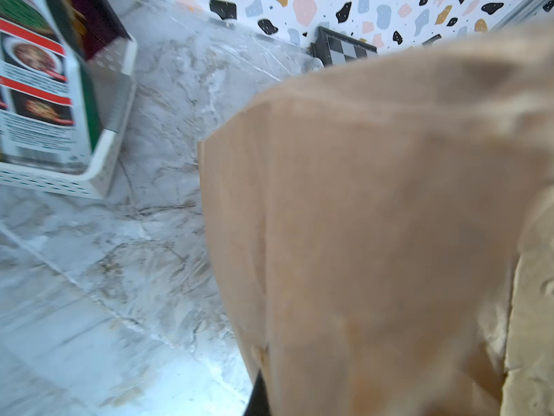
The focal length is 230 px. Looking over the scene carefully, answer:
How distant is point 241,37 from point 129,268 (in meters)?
0.476

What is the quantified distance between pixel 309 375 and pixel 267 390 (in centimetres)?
1.3

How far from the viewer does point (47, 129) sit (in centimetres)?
25.4

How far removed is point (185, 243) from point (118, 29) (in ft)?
0.843

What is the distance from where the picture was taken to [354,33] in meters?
0.579

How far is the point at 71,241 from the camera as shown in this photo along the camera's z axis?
0.310 metres

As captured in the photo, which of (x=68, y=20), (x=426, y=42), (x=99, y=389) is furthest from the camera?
(x=426, y=42)

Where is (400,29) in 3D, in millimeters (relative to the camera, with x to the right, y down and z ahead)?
(310, -416, 579)

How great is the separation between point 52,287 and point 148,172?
0.572 ft

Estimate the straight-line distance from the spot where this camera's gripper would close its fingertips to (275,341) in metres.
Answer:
0.023

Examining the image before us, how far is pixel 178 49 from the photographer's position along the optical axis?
450mm

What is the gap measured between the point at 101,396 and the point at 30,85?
31.3 cm

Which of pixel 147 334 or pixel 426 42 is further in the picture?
pixel 426 42

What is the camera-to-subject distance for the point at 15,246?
0.291 meters

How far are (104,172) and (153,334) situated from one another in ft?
0.656

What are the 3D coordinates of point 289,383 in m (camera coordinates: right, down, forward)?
(0.004, 0.046, 0.064)

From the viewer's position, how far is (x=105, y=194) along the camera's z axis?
328 millimetres

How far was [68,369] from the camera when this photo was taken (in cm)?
27.3

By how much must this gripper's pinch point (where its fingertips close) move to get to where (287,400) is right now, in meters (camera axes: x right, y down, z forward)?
(-0.002, -0.005, -0.032)

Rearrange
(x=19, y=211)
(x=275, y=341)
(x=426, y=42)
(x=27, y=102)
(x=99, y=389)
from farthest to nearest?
(x=426, y=42) > (x=19, y=211) > (x=99, y=389) > (x=27, y=102) > (x=275, y=341)

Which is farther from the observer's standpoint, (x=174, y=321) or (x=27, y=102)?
(x=174, y=321)

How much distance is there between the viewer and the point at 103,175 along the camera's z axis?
299 millimetres

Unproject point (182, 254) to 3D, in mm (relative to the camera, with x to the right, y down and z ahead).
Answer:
(-138, 65, 347)

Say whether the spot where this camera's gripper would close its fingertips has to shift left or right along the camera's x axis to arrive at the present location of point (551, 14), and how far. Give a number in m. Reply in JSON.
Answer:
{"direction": "right", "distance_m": 0.617}

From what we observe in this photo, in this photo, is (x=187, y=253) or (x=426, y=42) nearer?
(x=187, y=253)

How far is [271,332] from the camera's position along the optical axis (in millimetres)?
74

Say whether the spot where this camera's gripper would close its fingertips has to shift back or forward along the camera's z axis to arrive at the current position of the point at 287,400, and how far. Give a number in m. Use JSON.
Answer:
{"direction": "back", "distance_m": 0.032}
